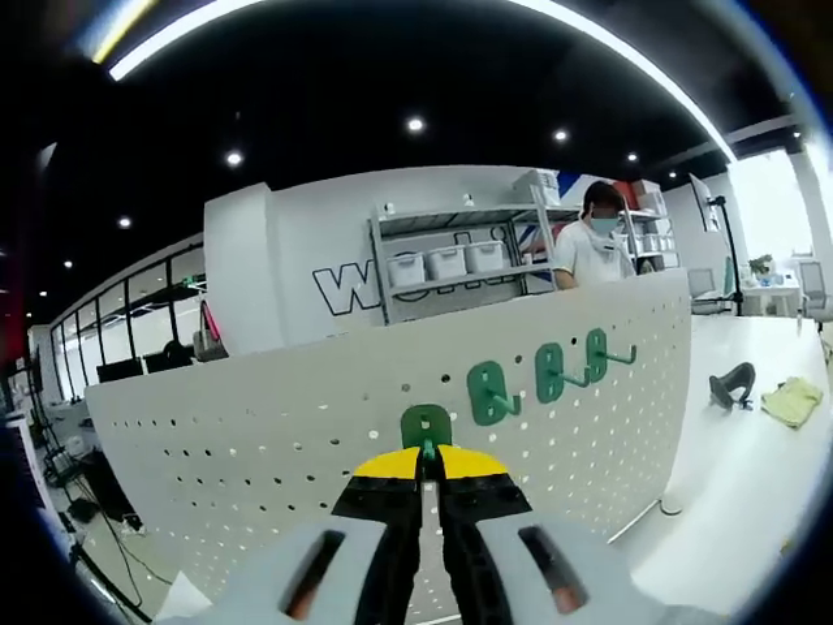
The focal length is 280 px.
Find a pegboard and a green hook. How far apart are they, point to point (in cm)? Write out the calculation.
Pegboard: at (260, 442), depth ≈ 14.4 cm
Green hook: at (424, 427), depth ≈ 12.5 cm
Offset across the image ≈ 11.1 cm
Depth offset = 14.4 - 12.5 = 1.9 cm
Straight-line distance = √(offset across the image² + depth offset²) = √(11.1² + 1.9²) = 11.3 cm
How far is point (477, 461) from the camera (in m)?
0.083
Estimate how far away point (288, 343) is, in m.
2.315
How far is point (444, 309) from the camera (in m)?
2.647
